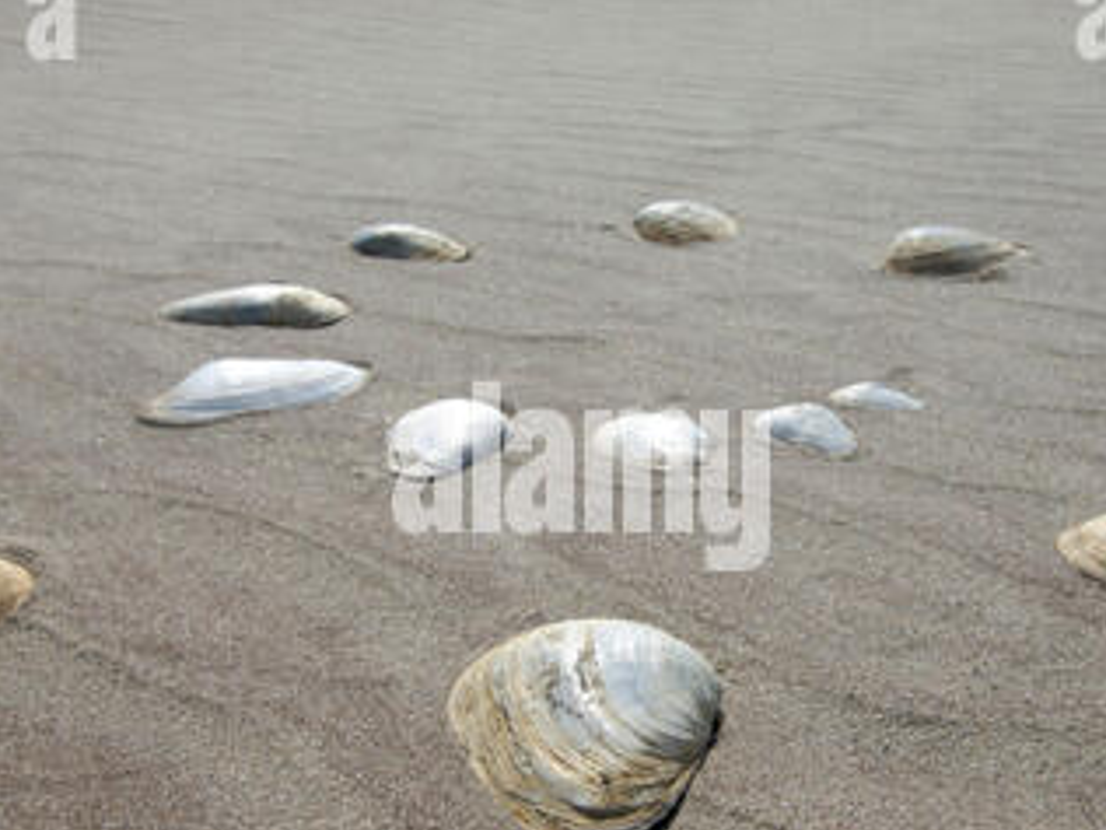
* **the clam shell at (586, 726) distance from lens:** 46cm
